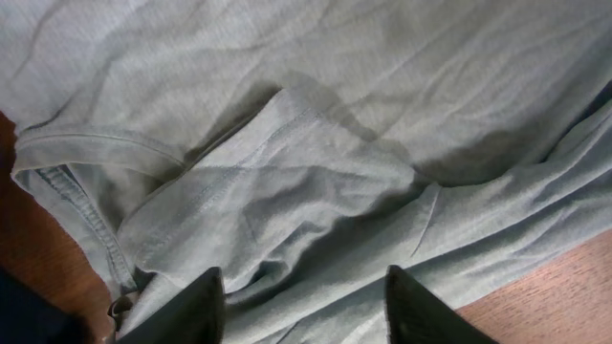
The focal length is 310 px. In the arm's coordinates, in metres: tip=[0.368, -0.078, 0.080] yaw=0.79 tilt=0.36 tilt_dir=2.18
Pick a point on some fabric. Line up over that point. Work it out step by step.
Fabric: pixel (296, 142)
Going straight down, the gripper lands at: (295, 219)
Offset right in the image ≈ 0.001 m
Offset up in the image ≈ 0.043 m
Image right, in the arm's axes = (cos(yaw), sin(yaw)) = (cos(0.79), sin(0.79)) = (0.704, 0.710)
Image up, in the arm's axes = (-sin(yaw), cos(yaw)) = (-0.710, 0.704)
Move = offset right * image right + offset up * image up = 0.001 * (0.704, 0.710) + 0.043 * (-0.710, 0.704) = (-0.030, 0.031) m
New position = tip + move = (0.368, -0.078) + (-0.030, 0.031) = (0.338, -0.047) m
Length of the move = sqrt((-0.030)^2 + 0.031^2) = 0.043 m
Lined up to begin with (within 0.02 m)? 0.043 >= 0.02, so no
